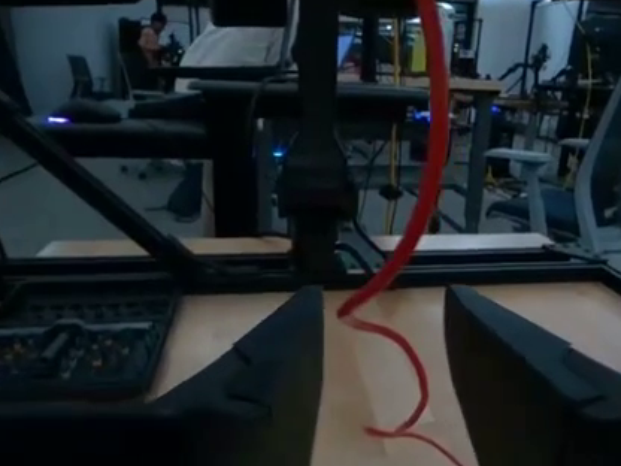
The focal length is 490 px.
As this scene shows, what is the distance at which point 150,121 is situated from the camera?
950mm

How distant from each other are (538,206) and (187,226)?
2.116 m

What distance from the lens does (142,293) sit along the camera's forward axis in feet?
1.726

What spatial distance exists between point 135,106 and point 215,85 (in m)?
0.202

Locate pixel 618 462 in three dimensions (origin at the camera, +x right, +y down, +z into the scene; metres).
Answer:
(0.032, 0.024, 0.048)

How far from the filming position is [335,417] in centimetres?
36.5

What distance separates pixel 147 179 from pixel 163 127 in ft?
10.838

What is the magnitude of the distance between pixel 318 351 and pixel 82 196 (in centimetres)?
48.5

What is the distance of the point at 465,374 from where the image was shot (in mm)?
89

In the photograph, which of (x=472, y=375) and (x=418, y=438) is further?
(x=418, y=438)

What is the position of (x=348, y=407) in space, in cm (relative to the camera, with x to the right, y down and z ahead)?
(3.0, 13.4, 37.6)

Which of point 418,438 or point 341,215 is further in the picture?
point 341,215

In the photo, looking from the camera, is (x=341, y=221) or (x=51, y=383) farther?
(x=341, y=221)

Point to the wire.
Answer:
(432, 176)

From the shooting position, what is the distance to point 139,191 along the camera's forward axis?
369.4cm

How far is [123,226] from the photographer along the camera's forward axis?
52.6 centimetres

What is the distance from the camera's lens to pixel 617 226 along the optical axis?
1.886m

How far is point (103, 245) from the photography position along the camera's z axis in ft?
2.234
